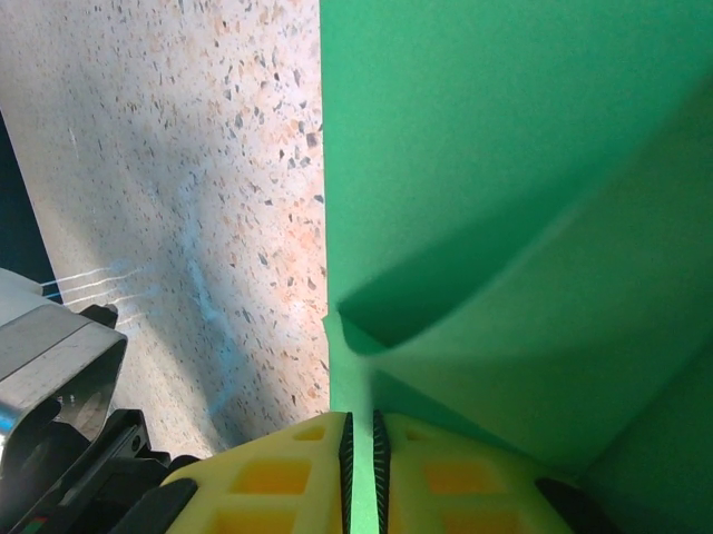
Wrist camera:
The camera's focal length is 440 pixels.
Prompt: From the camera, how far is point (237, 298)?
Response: Approximately 13.7 centimetres.

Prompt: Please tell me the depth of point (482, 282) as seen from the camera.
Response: Roughly 6.4 centimetres.

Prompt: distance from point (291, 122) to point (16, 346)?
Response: About 8.6 centimetres, straight-line.

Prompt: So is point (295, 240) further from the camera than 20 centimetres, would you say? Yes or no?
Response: No.

